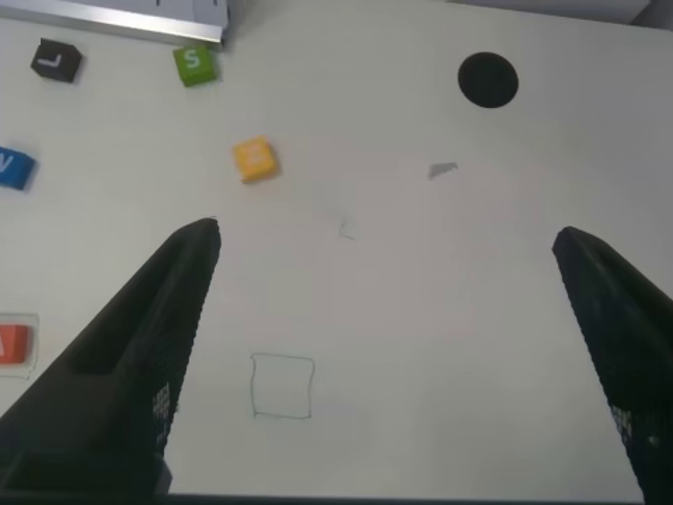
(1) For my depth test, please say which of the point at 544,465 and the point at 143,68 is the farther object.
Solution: the point at 143,68
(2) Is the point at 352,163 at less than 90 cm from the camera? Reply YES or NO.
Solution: YES
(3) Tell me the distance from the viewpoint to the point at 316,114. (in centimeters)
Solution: about 41.7 cm
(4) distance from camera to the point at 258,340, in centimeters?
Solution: about 37.6 cm
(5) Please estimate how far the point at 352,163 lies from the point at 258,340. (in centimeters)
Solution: about 17.4 cm
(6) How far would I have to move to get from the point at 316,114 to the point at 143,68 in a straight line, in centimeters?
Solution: about 16.3 cm
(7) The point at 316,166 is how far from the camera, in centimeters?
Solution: about 40.7 cm
